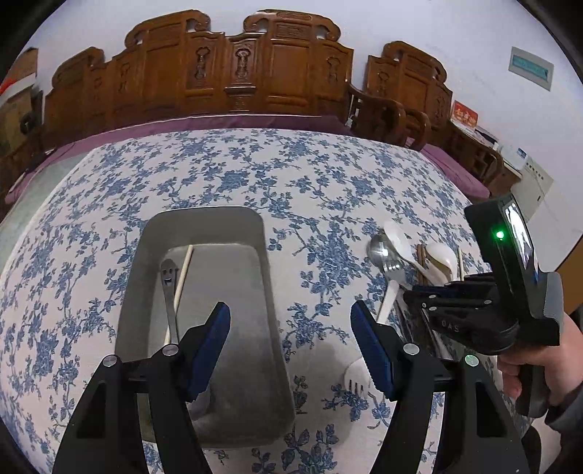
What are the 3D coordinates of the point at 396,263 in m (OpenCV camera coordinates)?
(0.138, 0.020, 0.270)

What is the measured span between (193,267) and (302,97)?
1.140 m

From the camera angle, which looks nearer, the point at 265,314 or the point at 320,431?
the point at 320,431

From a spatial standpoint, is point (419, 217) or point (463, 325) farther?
point (419, 217)

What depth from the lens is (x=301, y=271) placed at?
0.245 meters

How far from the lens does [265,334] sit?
0.625 ft

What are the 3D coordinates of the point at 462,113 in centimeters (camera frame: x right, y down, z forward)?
(125.7, -99.1, 105.6)

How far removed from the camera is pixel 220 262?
23.5 centimetres

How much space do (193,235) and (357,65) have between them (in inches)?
53.49

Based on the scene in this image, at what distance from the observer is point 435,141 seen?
118.1cm

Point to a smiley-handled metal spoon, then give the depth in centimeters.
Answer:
(168, 288), 20.1 centimeters

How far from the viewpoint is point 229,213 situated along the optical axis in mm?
224

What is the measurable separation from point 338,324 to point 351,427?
0.102 metres

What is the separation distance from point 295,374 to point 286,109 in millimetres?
1199

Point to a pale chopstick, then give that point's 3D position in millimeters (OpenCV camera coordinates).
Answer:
(182, 274), at (-113, 27, 213)

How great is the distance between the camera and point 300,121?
94.4cm

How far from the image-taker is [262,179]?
0.358m

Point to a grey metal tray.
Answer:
(262, 277)

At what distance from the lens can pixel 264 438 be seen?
128 mm

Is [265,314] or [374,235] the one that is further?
[374,235]
